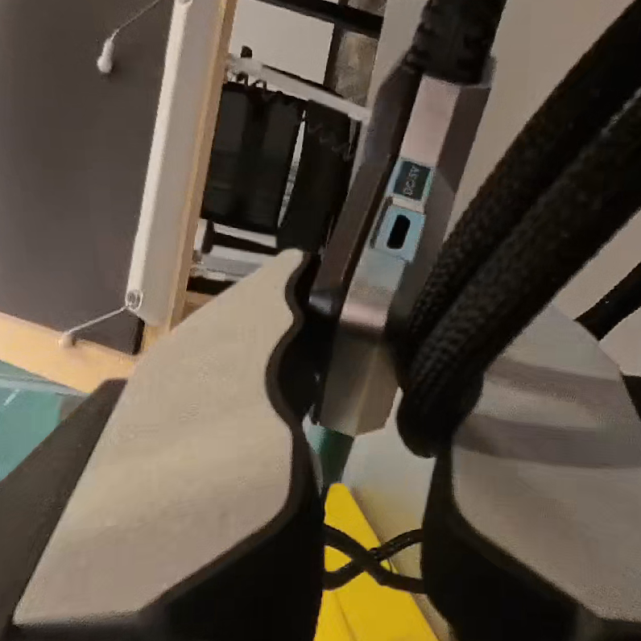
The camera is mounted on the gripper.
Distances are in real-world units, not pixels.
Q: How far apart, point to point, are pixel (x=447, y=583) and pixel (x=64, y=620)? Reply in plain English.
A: The direct distance between pixel (x=447, y=583) and pixel (x=64, y=620) works out to 3.9 cm.
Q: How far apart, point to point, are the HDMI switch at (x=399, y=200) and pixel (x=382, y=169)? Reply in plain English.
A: The direct distance between the HDMI switch at (x=399, y=200) and pixel (x=382, y=169) works out to 0.7 cm.
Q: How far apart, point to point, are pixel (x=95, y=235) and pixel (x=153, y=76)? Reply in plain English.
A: The direct distance between pixel (x=95, y=235) and pixel (x=153, y=76) works out to 11.4 cm.
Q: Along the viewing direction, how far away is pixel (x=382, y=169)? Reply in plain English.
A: Pixel (x=382, y=169) appears at a camera distance of 11.1 cm.
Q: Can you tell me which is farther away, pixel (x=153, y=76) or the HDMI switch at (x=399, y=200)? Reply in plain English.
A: In this photo, of pixel (x=153, y=76) and the HDMI switch at (x=399, y=200), the more distant one is pixel (x=153, y=76).
